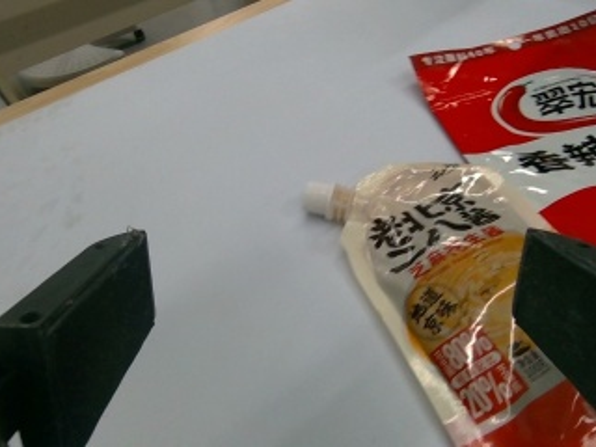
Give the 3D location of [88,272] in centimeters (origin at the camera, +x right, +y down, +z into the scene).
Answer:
(-3.8, 0.9, 7.2)

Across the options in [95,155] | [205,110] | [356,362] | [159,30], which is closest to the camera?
[356,362]

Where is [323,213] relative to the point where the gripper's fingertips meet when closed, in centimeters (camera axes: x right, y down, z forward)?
(0.7, -1.3, 11.2)

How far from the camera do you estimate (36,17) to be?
1147 mm

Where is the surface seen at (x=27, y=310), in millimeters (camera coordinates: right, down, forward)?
(-42, 13, 61)

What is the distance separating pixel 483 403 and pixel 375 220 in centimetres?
9.9

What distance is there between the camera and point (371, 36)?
37.2 centimetres

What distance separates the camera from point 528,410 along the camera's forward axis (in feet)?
0.46

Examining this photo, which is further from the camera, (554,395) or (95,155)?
(95,155)

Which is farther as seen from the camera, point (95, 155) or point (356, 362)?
point (95, 155)

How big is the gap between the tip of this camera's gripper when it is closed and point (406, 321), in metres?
0.08

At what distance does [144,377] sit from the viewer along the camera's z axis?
182 millimetres

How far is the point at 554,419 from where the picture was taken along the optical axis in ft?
0.44

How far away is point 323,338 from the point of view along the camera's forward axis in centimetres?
18.3

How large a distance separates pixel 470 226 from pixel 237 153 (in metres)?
0.16

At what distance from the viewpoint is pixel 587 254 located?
3.20 inches

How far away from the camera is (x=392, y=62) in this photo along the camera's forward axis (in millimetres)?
336

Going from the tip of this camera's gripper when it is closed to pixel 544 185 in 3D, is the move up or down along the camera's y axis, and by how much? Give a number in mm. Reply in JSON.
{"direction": "up", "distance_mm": 27}

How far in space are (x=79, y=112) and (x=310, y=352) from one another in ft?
1.01

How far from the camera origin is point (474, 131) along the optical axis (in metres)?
0.26

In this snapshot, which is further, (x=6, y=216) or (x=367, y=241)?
(x=6, y=216)

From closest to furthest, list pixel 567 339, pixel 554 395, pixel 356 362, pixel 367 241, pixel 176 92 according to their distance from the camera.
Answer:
pixel 567 339, pixel 554 395, pixel 356 362, pixel 367 241, pixel 176 92

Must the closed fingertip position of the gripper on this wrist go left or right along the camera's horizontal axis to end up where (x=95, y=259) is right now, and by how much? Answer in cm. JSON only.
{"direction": "left", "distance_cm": 4.6}

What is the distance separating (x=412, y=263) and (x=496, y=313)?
42 millimetres

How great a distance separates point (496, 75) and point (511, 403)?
0.760 ft

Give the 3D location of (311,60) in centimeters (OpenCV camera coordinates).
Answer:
(1.2, -14.4, 35.8)

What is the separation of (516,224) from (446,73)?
151mm
